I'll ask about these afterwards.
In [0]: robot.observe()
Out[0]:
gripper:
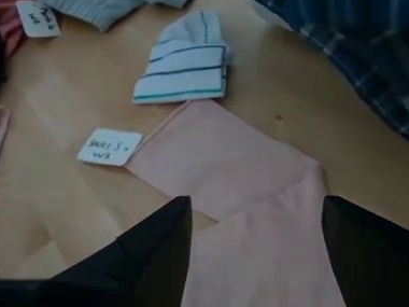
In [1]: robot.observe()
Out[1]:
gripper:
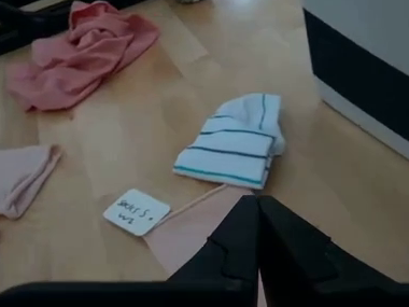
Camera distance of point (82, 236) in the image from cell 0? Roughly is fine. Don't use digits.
Twenty-six centimetres.
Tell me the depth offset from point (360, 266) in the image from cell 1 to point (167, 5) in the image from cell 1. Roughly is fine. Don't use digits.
Forty-nine centimetres.
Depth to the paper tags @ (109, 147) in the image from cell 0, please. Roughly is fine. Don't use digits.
Twenty-nine centimetres.
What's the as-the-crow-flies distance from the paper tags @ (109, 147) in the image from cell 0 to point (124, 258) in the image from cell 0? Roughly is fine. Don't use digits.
Twenty-four centimetres.
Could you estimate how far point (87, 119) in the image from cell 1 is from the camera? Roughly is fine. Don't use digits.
Thirty-nine centimetres.
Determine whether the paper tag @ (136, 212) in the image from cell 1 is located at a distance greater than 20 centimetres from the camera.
Yes.
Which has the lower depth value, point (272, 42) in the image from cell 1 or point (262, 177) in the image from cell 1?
Point (262, 177) in the image from cell 1.
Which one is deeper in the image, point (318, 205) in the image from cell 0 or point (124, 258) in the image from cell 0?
Point (318, 205) in the image from cell 0.
